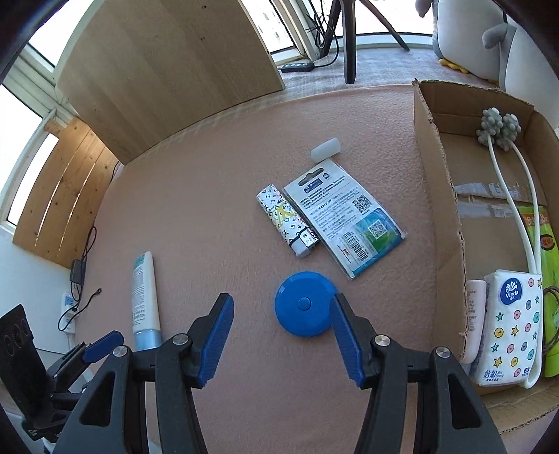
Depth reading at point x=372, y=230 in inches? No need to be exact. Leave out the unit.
6
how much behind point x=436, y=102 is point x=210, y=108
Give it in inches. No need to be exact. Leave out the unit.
9
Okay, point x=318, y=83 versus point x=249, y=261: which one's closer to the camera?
point x=249, y=261
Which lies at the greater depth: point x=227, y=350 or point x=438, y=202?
point x=227, y=350
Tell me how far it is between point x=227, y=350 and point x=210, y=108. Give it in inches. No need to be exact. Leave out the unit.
16
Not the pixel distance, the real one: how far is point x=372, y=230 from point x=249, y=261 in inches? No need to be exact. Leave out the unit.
4
